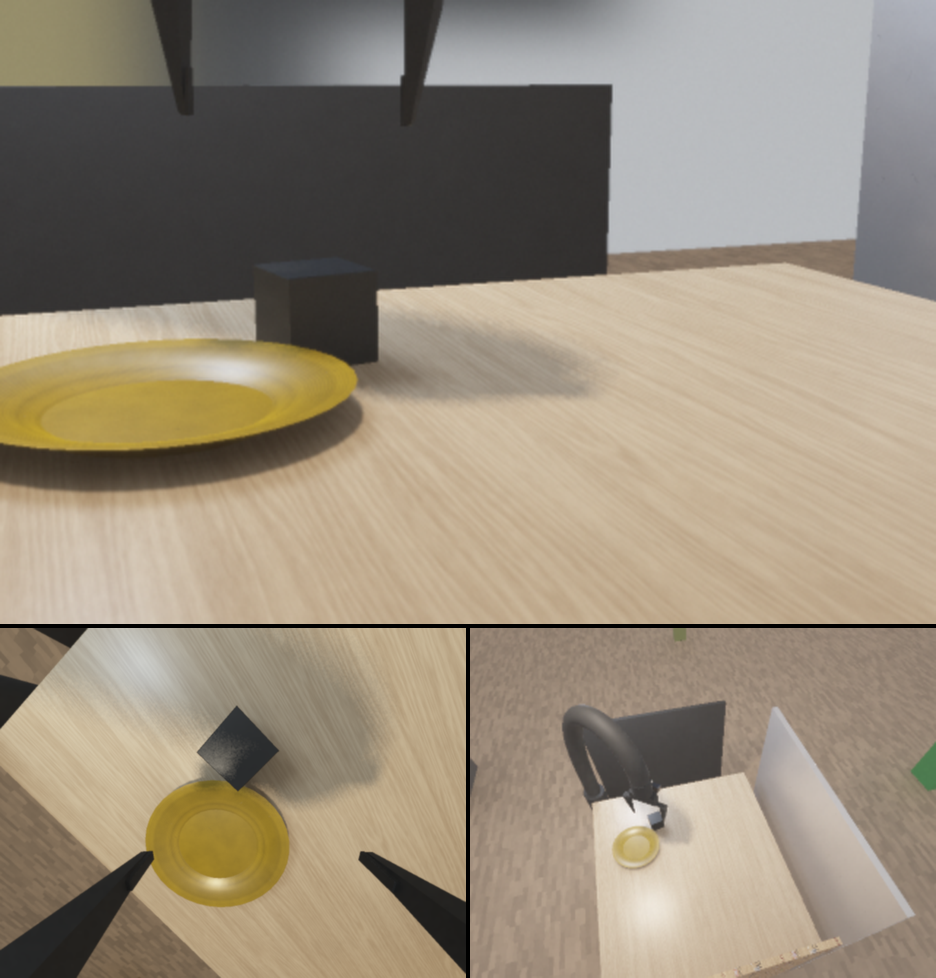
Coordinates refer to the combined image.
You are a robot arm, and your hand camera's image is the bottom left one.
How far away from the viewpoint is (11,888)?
131.1cm

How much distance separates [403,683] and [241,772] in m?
0.181

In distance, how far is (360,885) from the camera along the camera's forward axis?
10.14 inches

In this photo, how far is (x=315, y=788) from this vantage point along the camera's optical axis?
21.8 cm

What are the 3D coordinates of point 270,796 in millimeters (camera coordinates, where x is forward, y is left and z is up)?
(224, -45, 7)

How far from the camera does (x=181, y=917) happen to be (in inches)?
11.47

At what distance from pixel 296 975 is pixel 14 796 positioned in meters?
1.604

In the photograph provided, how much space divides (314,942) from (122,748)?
385 mm

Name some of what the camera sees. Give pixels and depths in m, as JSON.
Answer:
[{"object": "plate", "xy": [217, 844], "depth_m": 0.243}, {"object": "block", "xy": [237, 749], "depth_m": 0.161}]

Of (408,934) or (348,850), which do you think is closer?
(348,850)

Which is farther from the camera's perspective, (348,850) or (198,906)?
(198,906)

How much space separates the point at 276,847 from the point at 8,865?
188.2 centimetres

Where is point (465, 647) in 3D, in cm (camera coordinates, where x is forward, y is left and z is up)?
(17.1, -21.1, 14.1)

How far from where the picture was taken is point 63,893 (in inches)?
51.21

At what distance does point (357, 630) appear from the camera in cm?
17.1

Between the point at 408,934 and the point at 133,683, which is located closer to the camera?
the point at 133,683

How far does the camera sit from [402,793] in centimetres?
21.6

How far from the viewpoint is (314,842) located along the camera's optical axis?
240 millimetres
